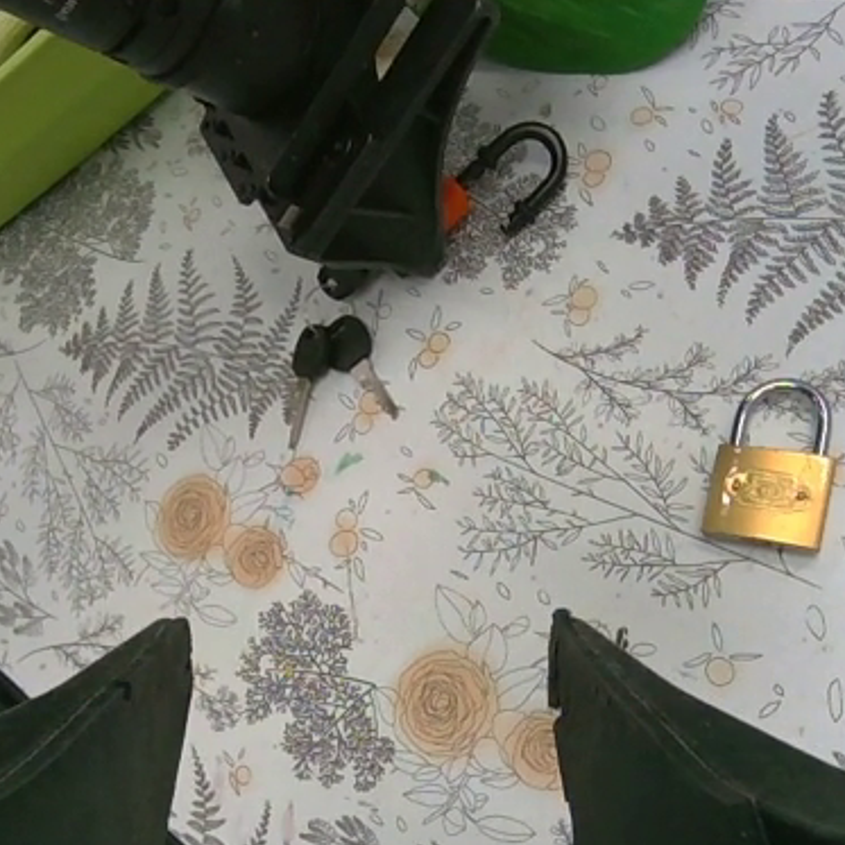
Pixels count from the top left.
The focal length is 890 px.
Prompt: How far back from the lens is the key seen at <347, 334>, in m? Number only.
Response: 0.383

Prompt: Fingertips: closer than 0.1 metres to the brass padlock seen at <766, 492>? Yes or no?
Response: No

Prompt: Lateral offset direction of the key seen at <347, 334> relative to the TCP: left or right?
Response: left

